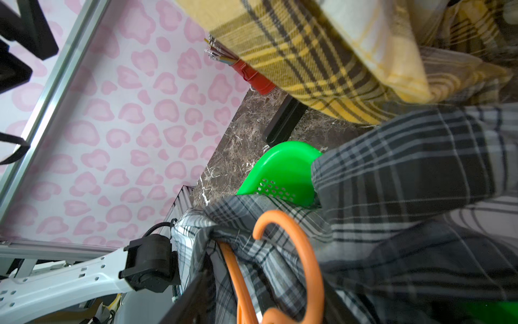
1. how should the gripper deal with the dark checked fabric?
pinch a loose fold gently and lift it slowly so it doesn't snag.
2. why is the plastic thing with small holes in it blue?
it's actually green, not blue.
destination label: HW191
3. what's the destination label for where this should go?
the destination label is HW191.
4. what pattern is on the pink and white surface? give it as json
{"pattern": "hearts"}
5. How far does the spot at (406, 168) sit to either side of the jaws?
right by 9 centimeters
6. How far ahead of the fingertips, along the approach axis, is the spot at (406, 168)?
around 4 centimeters
